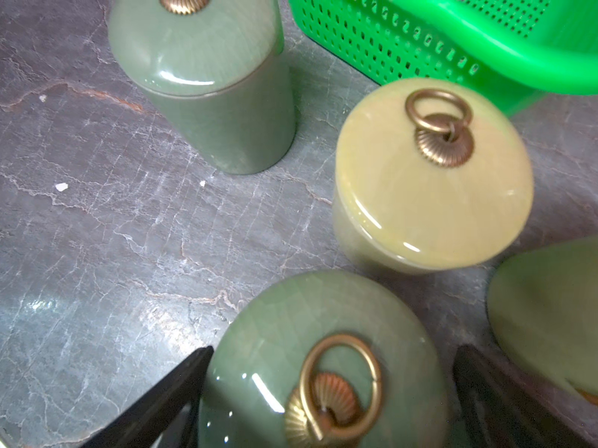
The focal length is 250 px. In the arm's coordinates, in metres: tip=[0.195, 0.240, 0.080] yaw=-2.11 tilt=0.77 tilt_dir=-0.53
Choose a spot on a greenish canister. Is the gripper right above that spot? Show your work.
Greenish canister: at (323, 305)
Spot straight below the gripper: (331, 363)
Offset right in the image ≈ -0.003 m
Offset up in the image ≈ 0.019 m
Image right, in the arm's axes = (cos(yaw), sin(yaw)) = (cos(-2.11), sin(-2.11)) = (-0.513, -0.858)
Image up, in the arm's axes = (-sin(yaw), cos(yaw)) = (0.858, -0.513)
Move = offset right × image right + offset up × image up = -0.003 × (-0.513, -0.858) + 0.019 × (0.858, -0.513) = (0.018, -0.007) m
Target = tip + move = (0.195, 0.240) + (0.018, -0.007) = (0.213, 0.233) m
Distance to move = √(0.018² + (-0.007)²) = 0.019 m
Lined up (within 0.02 m)? 0.019 < 0.02, so yes
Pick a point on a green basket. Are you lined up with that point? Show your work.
Green basket: at (515, 49)
Spot straight below the gripper: (331, 363)
Offset right in the image ≈ 0.074 m
Offset up in the image ≈ 0.113 m
Image right, in the arm's axes = (cos(yaw), sin(yaw)) = (cos(-2.11), sin(-2.11)) = (-0.513, -0.858)
Image up, in the arm's axes = (-sin(yaw), cos(yaw)) = (0.858, -0.513)
Move = offset right × image right + offset up × image up = 0.074 × (-0.513, -0.858) + 0.113 × (0.858, -0.513) = (0.059, -0.121) m
Target = tip + move = (0.195, 0.240) + (0.059, -0.121) = (0.254, 0.119) m
Distance to move = √(0.059² + (-0.121)²) = 0.135 m
Lined up (within 0.02 m)? 0.135 ≥ 0.02, so no
